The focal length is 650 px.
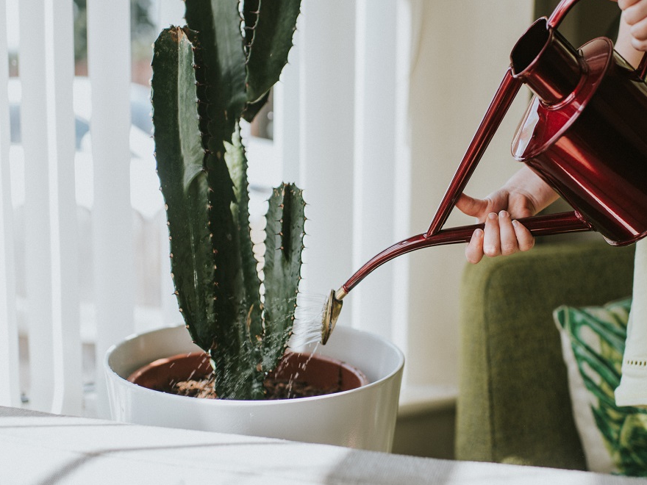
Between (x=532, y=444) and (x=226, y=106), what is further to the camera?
(x=532, y=444)

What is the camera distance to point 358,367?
77 centimetres

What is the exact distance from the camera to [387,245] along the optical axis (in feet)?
4.32

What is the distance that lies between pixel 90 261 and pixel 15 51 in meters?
1.29

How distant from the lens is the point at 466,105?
136 cm

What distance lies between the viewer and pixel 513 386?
3.86ft

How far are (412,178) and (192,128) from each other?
0.79m

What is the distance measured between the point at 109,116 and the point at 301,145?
1.19 feet

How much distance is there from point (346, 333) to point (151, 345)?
0.23 metres

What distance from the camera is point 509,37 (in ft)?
4.41

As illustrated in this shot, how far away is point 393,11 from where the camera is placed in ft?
4.11

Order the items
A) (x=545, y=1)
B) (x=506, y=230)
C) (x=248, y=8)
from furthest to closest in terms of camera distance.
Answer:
1. (x=545, y=1)
2. (x=248, y=8)
3. (x=506, y=230)

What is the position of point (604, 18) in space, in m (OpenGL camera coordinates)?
(0.69, 0.55, -1.57)

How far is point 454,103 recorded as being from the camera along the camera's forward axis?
1.36 metres

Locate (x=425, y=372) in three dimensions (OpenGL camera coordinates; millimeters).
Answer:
(227, -290, -1442)

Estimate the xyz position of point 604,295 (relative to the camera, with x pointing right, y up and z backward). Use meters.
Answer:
(0.56, -0.11, -1.26)

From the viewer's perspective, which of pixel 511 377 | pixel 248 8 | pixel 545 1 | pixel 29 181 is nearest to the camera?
pixel 248 8

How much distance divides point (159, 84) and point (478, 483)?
0.44m

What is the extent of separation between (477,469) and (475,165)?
25 cm

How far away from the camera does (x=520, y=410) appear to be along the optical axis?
1.18m

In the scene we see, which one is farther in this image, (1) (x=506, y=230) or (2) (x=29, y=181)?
(2) (x=29, y=181)

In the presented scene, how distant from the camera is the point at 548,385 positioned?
121 centimetres

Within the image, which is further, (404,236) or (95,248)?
(404,236)
